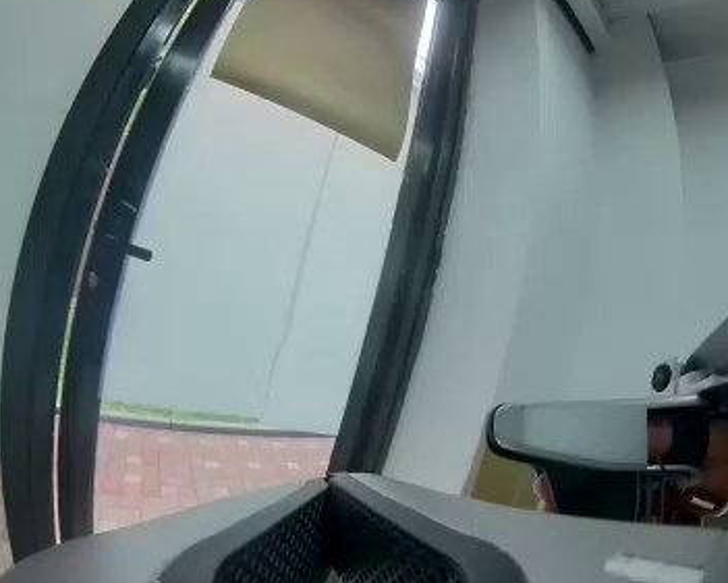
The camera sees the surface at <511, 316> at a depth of 76 centimetres.
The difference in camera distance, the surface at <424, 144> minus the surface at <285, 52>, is 26 centimetres.
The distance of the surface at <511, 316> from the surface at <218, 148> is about 81 centimetres.
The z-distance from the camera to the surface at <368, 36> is 82 centimetres.
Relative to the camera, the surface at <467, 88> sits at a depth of 99 centimetres.
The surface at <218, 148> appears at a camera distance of 64 centimetres.
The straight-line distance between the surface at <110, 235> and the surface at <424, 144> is 90 centimetres.
